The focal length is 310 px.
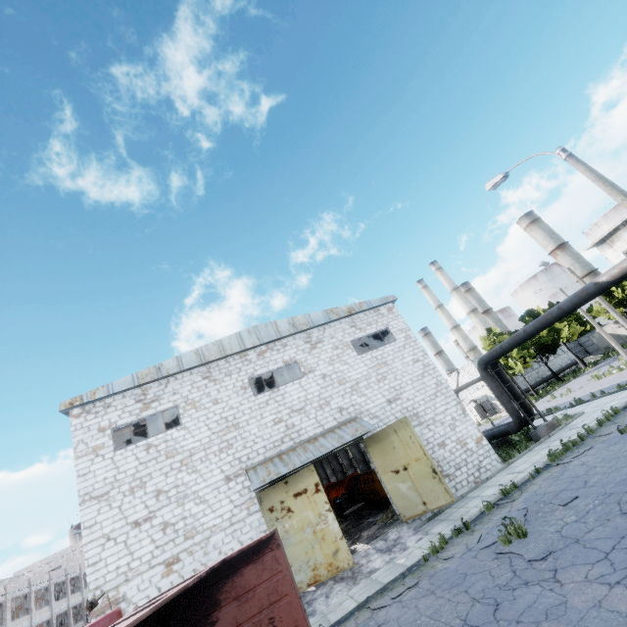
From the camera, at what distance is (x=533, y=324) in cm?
1595

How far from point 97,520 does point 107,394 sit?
16.7ft

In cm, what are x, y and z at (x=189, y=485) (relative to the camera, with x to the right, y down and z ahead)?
(-538, 746, 1360)

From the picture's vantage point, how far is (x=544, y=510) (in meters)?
9.25

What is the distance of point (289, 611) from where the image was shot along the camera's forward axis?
6.73 metres

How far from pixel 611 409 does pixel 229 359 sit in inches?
753

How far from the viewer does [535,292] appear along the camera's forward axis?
36.5 meters

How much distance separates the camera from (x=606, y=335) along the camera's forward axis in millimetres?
31484

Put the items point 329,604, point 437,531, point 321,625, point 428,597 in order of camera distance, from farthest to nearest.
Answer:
point 437,531 > point 329,604 > point 321,625 > point 428,597

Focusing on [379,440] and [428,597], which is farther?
[379,440]

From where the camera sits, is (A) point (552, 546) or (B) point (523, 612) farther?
(A) point (552, 546)

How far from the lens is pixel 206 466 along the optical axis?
14086 millimetres

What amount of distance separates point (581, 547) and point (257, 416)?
12336mm

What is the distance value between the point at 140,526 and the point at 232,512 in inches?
141

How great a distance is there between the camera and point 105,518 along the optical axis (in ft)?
41.0

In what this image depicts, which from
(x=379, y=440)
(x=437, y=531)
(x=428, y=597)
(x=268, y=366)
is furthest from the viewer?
(x=268, y=366)

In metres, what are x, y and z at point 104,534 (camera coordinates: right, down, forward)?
(-8.17, 8.63, 12.25)

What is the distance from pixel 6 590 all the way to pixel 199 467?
133 ft

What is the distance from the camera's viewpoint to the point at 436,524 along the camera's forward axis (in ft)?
43.2

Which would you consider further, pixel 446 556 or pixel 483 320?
pixel 483 320

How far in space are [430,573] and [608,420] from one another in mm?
11846

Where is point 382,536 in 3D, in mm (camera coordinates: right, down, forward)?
(3047, 9831, 13828)

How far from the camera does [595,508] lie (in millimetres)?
8039
